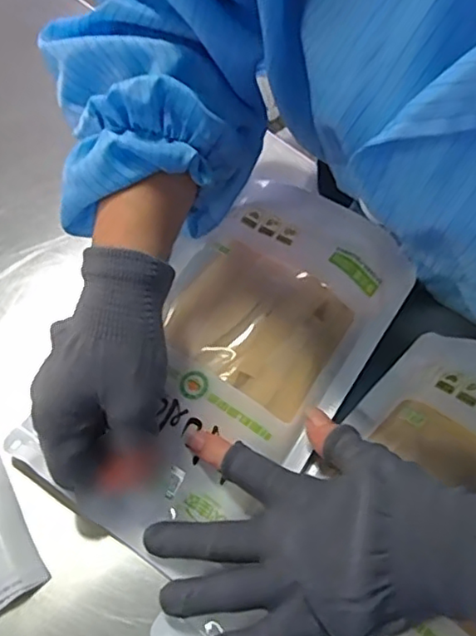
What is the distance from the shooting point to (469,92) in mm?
197

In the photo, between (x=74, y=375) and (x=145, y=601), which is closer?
(x=74, y=375)

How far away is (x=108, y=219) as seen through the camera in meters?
0.316

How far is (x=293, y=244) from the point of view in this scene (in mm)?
413

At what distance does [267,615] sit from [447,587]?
89 millimetres

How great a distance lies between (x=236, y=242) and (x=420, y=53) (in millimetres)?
218

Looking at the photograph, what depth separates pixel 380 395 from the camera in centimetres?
38.5

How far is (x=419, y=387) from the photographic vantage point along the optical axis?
373 millimetres

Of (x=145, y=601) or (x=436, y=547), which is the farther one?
(x=145, y=601)

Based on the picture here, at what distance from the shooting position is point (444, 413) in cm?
36.1

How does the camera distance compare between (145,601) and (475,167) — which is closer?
(475,167)

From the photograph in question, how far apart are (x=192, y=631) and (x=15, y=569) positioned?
105mm

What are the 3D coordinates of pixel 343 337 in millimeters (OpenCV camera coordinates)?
(69, 13, 397)

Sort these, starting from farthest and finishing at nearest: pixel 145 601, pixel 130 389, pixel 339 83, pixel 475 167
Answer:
pixel 145 601 > pixel 130 389 > pixel 339 83 > pixel 475 167

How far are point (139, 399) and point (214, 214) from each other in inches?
6.10

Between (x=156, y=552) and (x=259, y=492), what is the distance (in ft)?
0.231

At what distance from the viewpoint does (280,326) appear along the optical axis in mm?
385

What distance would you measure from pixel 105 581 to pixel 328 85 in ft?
2.003

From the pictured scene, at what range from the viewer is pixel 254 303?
1.291 ft

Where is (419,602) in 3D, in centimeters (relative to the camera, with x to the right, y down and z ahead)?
(8.2, 12.9, 26.8)

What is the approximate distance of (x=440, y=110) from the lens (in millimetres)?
206

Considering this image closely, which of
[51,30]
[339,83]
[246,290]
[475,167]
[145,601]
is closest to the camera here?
[475,167]

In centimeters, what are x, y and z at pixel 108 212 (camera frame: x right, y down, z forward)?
(-6.7, -5.4, 31.7)
